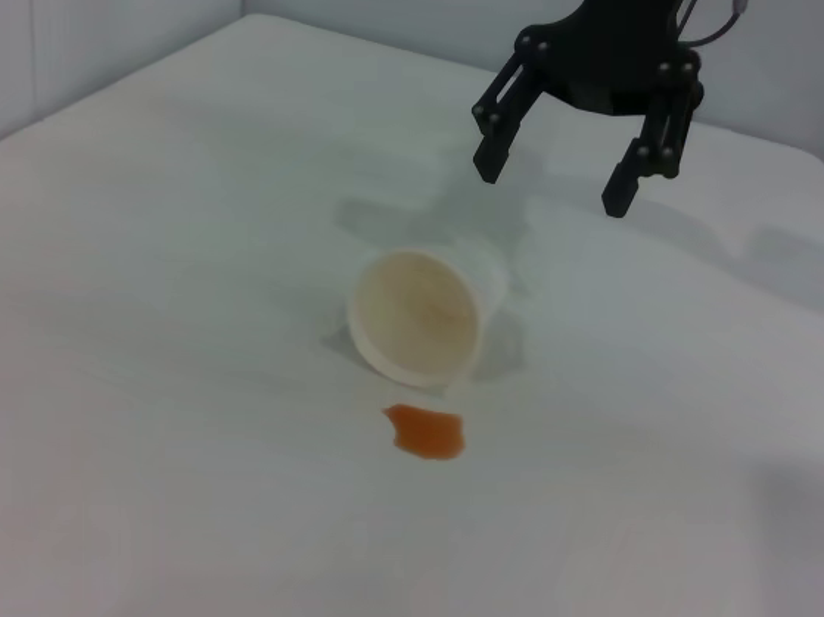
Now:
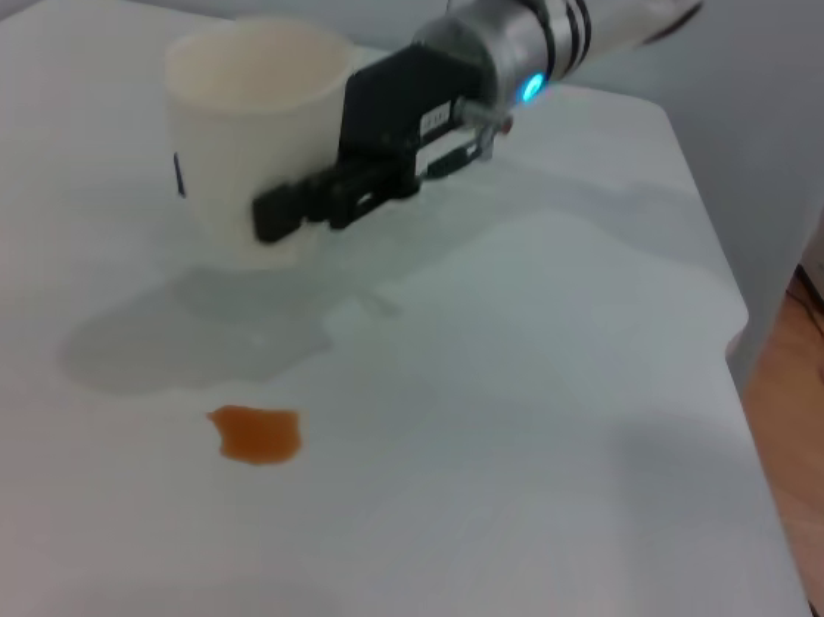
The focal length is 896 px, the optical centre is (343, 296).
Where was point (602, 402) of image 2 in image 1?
[746, 442]
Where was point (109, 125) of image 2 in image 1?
[296, 143]
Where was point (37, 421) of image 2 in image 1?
[242, 399]
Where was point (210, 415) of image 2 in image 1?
[385, 411]
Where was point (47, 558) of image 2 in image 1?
[254, 513]
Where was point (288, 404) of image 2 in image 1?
[452, 409]
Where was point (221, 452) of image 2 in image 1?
[395, 444]
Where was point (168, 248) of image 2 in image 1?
[348, 259]
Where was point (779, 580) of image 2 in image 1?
out of view
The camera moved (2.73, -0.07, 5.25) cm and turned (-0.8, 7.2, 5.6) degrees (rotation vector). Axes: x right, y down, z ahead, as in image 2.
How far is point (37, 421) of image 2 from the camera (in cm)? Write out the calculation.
In image 1: (242, 399)
Lens distortion: small
Without the rotation = (242, 399) rotated by (0.8, -7.2, -5.6) degrees = (136, 404)
Parallax in x = 136 - 37 = 99 px
Pixels from centre = 136 - 343 = -207 px
Depth = (focal length * move right - pixels from centre * move ahead) / parallax = (896 * 2.73 - (-207) * 5.25) / 99 = (2446.08 - (-1086.75)) / 99 = 3532.83 / 99 = 35.7 cm
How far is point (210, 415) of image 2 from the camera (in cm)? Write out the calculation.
In image 1: (385, 411)
Lens distortion: small
Without the rotation = (385, 411) rotated by (0.8, -7.2, -5.6) degrees = (283, 399)
Parallax in x = 283 - 210 = 73 px
Pixels from centre = 283 - 343 = -60 px
Depth = (focal length * move right - pixels from centre * move ahead) / parallax = (896 * 2.73 - (-60) * 5.25) / 73 = (2446.08 - (-315)) / 73 = 2761.08 / 73 = 37.8 cm
